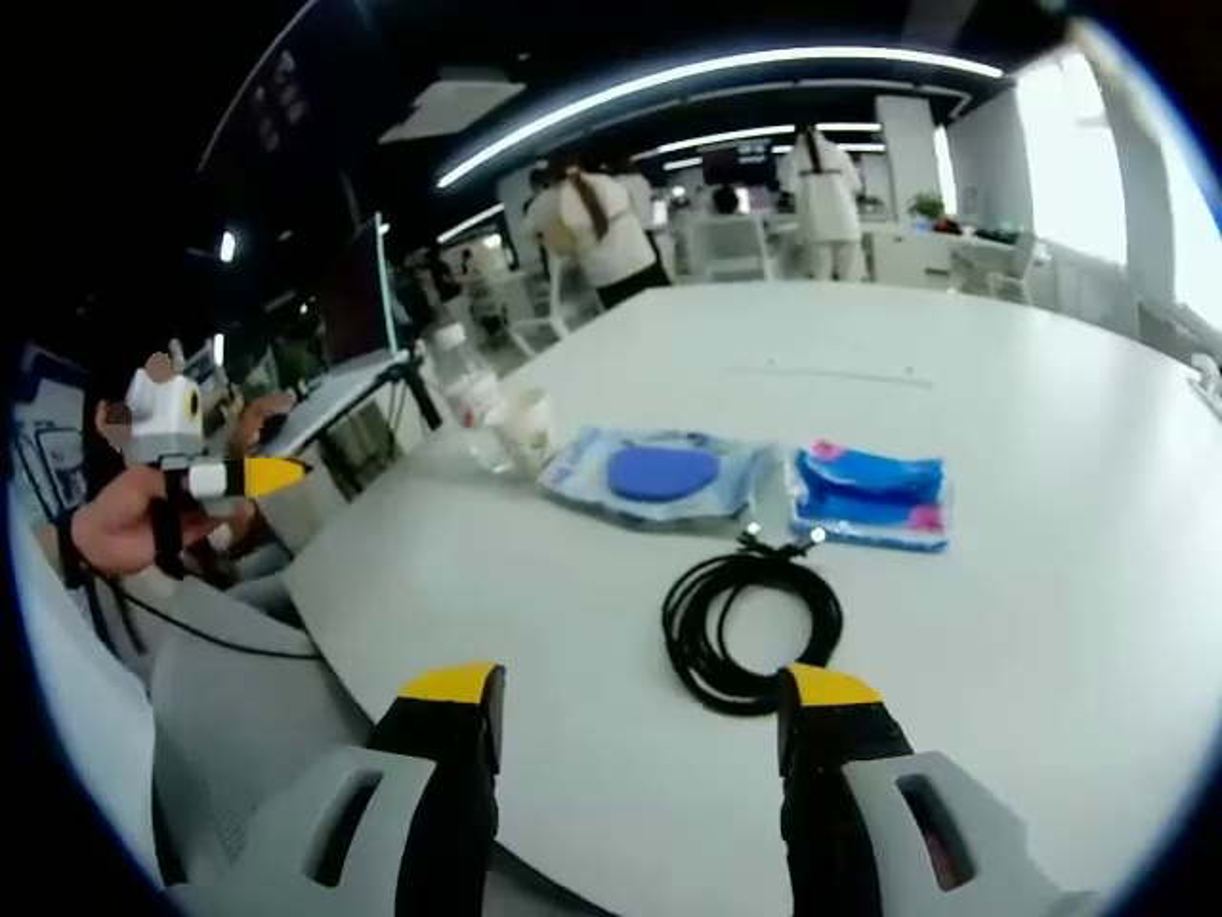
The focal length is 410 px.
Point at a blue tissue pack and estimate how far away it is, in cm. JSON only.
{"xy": [881, 501], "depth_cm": 26.7}
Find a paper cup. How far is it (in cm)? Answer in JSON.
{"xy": [520, 421], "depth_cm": 37.7}
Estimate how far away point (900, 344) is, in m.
0.50
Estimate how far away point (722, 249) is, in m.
2.33
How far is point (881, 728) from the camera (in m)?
0.06
